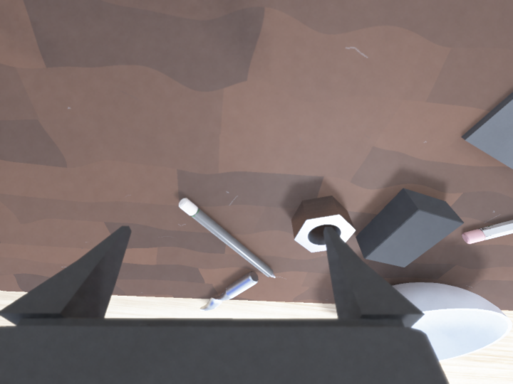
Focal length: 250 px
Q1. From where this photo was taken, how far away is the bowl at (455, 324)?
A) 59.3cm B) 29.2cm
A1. B)

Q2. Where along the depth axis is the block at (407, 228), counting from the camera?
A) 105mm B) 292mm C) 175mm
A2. C)

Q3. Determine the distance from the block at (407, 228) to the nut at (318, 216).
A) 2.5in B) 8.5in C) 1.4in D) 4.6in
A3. A)

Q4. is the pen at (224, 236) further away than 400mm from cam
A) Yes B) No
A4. B)

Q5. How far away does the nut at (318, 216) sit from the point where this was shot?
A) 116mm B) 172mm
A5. B)

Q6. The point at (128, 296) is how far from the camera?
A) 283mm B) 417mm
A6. A)

